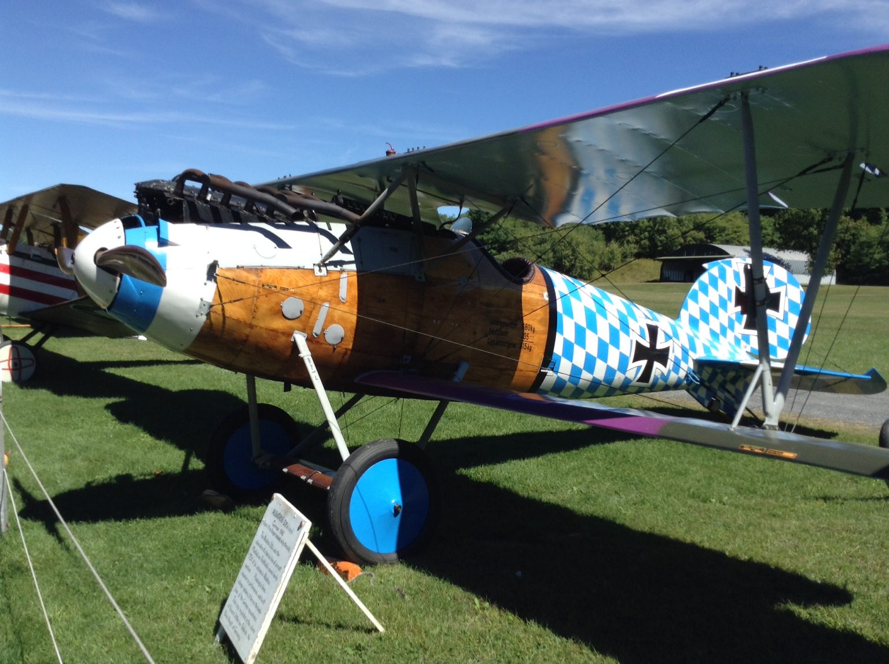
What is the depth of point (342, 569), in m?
4.36
